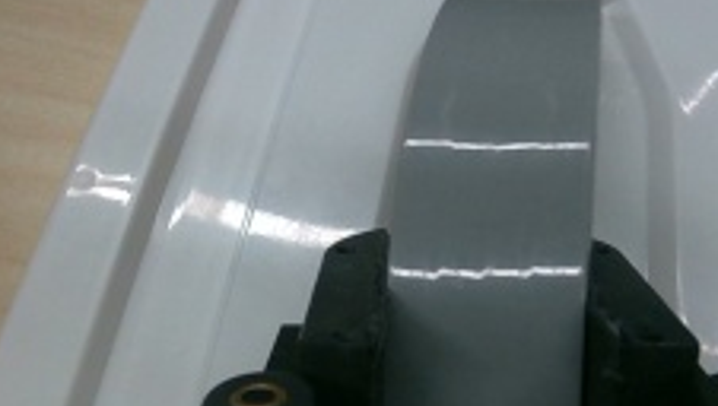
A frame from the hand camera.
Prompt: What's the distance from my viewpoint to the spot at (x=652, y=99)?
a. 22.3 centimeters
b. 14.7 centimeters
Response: b.

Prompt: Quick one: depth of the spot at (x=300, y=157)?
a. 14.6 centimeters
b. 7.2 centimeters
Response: a.

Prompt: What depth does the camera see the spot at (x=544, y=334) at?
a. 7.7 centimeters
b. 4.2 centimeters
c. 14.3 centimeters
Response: a.

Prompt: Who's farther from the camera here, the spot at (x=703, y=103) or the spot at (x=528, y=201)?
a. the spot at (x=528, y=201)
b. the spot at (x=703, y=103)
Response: b.

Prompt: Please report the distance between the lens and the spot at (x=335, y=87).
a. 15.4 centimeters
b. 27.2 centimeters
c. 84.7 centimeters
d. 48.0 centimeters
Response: a.

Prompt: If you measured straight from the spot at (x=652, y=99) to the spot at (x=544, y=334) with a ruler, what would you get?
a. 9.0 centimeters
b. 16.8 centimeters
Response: a.

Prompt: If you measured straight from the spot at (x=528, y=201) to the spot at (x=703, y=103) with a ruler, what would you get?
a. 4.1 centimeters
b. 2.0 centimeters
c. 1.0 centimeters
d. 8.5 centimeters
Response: d.

